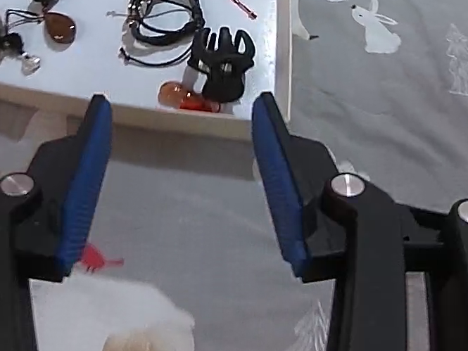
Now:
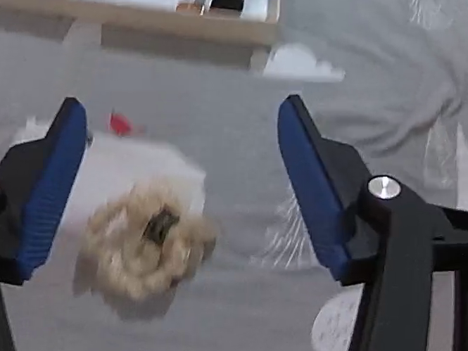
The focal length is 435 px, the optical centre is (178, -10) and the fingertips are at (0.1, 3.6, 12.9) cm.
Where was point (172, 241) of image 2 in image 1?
out of view
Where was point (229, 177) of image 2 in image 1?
[223, 320]
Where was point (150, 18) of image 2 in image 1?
[126, 112]
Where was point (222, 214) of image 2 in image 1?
out of view
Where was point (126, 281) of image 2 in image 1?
out of view
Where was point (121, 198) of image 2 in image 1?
out of view
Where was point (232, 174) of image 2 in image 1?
[227, 315]
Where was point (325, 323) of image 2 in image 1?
out of view
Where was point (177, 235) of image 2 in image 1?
out of view
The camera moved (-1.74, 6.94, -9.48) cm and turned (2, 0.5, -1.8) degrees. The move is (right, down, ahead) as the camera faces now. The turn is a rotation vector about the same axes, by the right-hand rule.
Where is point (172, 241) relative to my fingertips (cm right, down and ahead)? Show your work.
In image 1: out of view, so can't triangulate
Estimated depth ≈ 23.2 cm
Right of the camera ≈ -0.4 cm
Down from the camera ≈ 15.2 cm
From the fingertips = (right, down, depth) - fingertips = (-0.4, 15.2, 23.2) - (0.1, 3.6, 12.9) = (-0.5, 11.6, 10.3) cm
Between the fingers? no
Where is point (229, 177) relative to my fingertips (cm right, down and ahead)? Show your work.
In image 1: (223, 320)
Lens distortion: too large to triangulate
Estimated depth ≈ 28.7 cm
Right of the camera ≈ 3.6 cm
Down from the camera ≈ 13.3 cm
From the fingertips = (right, down, depth) - fingertips = (3.6, 13.3, 28.7) - (0.1, 3.6, 12.9) = (3.5, 9.7, 15.8) cm
Between the fingers? no
